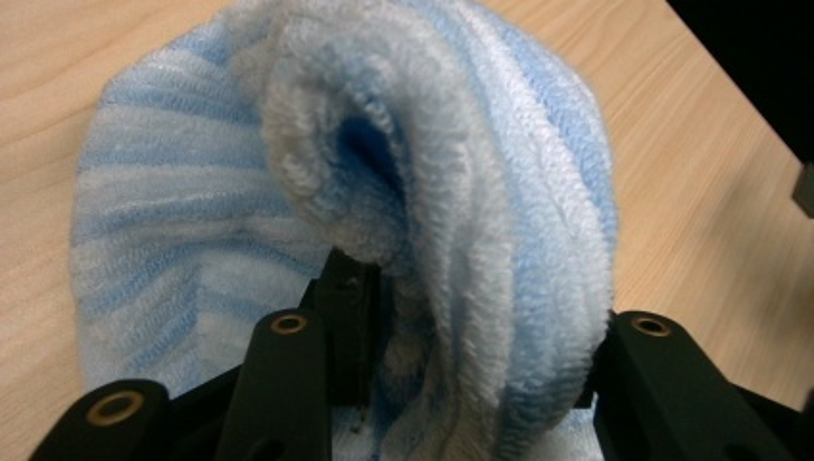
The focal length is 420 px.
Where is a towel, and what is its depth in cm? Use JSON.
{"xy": [194, 219], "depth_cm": 10.6}
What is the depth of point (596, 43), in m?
0.258
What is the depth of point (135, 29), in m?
0.153
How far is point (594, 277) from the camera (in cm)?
7.2
